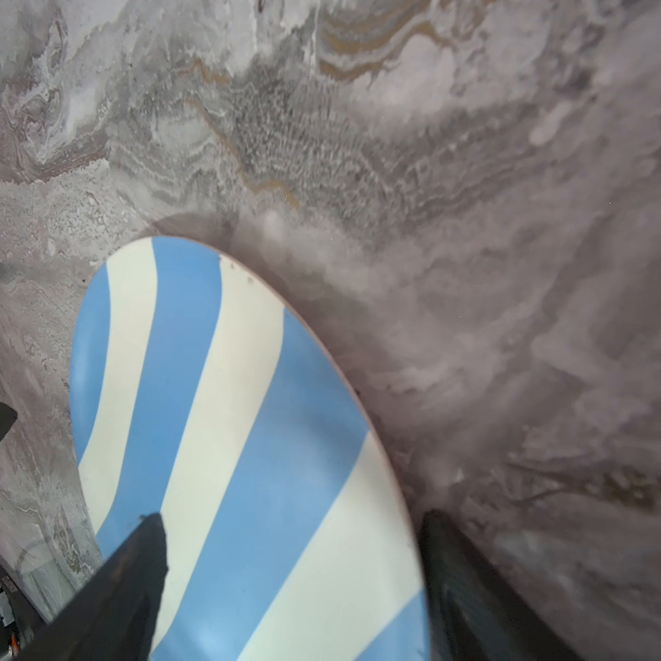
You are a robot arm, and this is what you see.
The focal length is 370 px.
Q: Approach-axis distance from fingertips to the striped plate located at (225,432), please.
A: 3.9cm
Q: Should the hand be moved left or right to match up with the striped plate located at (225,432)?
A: Left
